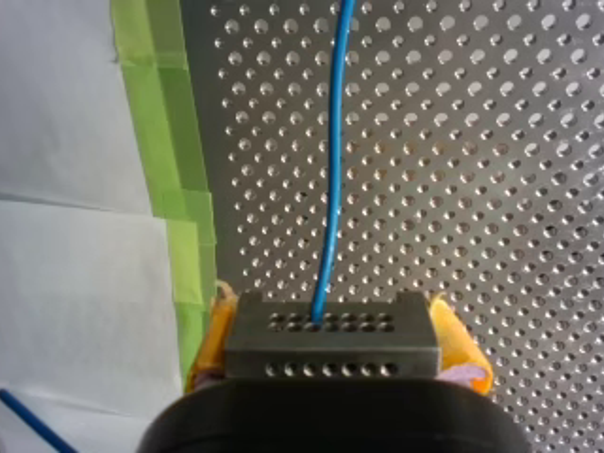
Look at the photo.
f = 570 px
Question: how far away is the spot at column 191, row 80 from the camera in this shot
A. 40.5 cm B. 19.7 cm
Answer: A.

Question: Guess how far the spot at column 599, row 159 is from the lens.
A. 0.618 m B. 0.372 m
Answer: B.

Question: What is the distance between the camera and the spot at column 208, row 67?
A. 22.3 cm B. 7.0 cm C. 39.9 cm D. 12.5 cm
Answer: C.

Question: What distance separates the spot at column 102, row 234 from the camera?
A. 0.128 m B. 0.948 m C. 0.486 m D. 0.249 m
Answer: C.

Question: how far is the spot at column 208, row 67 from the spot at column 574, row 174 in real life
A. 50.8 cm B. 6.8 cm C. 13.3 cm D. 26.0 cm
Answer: D.

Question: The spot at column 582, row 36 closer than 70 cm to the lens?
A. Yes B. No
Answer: A.

